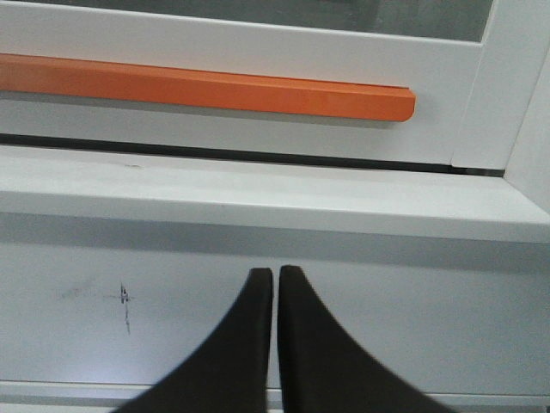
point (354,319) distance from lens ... 39.5 cm
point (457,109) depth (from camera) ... 35.4 cm
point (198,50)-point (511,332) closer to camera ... Point (198,50)
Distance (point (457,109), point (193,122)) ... 21.7 cm
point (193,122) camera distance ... 34.6 cm
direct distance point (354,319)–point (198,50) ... 27.1 cm
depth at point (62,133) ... 34.7 cm
